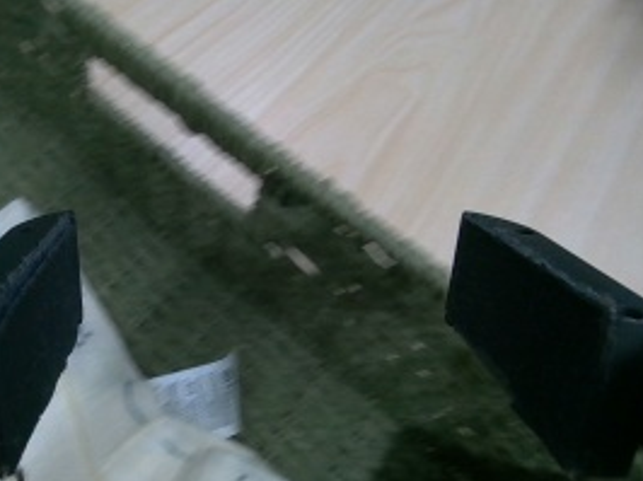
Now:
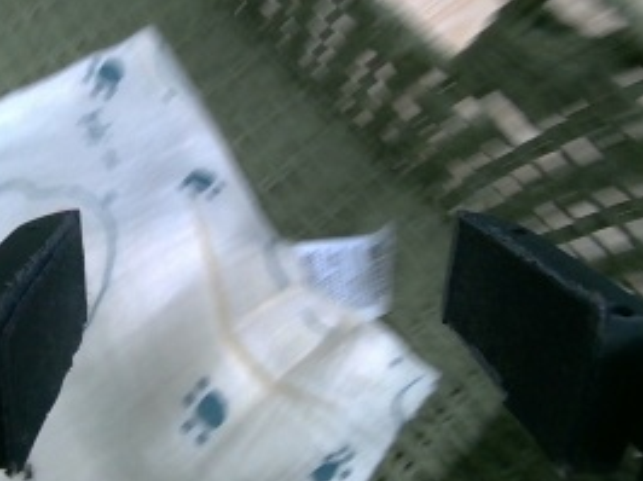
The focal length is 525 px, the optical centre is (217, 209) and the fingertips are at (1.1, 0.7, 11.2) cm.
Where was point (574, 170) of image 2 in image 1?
[349, 296]
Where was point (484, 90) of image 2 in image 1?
[275, 239]
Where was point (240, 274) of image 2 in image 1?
[101, 418]
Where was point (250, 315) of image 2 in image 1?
[114, 454]
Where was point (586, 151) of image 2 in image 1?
[350, 283]
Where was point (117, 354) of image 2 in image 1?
out of view
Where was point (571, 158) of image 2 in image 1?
[345, 287]
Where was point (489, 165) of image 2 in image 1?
[301, 292]
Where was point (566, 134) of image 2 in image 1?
[333, 271]
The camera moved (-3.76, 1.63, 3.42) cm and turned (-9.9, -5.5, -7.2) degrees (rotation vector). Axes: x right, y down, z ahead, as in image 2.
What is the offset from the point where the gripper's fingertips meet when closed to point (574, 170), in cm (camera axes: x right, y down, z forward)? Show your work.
Match in image 1: (349, 296)
Lens distortion: small
Corrected for the turn = (349, 296) rotated by (9.9, 5.5, 7.2) degrees = (395, 225)
Disparity in x = 395 − 574 = -179 px
Pixels from centre = 395 − 217 = 178 px
Depth = (focal length × move right − pixels from centre × move ahead) / disparity = (525 × (-3.76) − 178 × 3.42) / (-179) = (-1974 − 608.76) / (-179) = -2582.76 / (-179) = 14.4 cm
Right of the camera = (x − centre x) × depth / focal length = (574 − 217) × 14.4 / 525 = 9.8 cm
Down from the camera = (y − centre y) × depth / focal length = (170 − 209) × 14.4 / 525 = -1.1 cm
Offset = (right, down, depth) − fingertips = (9.8, -1.1, 14.4) − (1.1, 0.7, 11.2) = (8.7, -1.8, 3.2) cm
Between the fingers? no
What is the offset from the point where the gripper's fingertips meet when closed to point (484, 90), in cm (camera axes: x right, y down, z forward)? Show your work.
Match in image 1: (275, 239)
Lens distortion: small
Corrected for the turn = (275, 239) rotated by (9.9, 5.5, 7.2) degrees = (328, 158)
Disparity in x = 328 − 484 = -156 px
Pixels from centre = 328 − 217 = 111 px
Depth = (focal length × move right − pixels from centre × move ahead) / disparity = (525 × (-3.76) − 111 × 3.42) / (-156) = (-1974 − 379.62) / (-156) = -2353.62 / (-156) = 15.1 cm
Right of the camera = (x − centre x) × depth / focal length = (484 − 217) × 15.1 / 525 = 7.7 cm
Down from the camera = (y − centre y) × depth / focal length = (90 − 209) × 15.1 / 525 = -3.4 cm
Offset = (right, down, depth) − fingertips = (7.7, -3.4, 15.1) − (1.1, 0.7, 11.2) = (6.6, -4.1, 3.9) cm
Between the fingers? no
